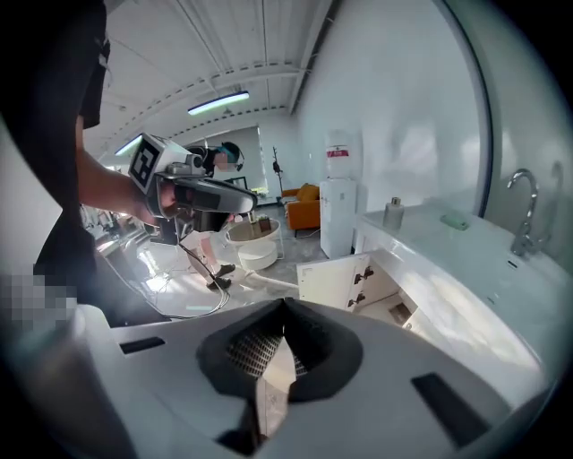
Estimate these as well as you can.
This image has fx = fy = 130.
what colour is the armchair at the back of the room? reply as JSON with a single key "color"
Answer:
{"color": "orange"}
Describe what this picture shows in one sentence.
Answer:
A fisheye view past dark gripper jaws shows a bright white room with a sink counter and an open cabinet on the right, some furniture at the back, and a person on the left holding a handheld device with a square black-and-white marker.
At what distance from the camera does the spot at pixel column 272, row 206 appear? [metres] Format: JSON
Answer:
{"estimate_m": 3.9}
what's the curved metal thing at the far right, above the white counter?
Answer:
It's a chrome faucet.
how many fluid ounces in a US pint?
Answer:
16 fluid ounces
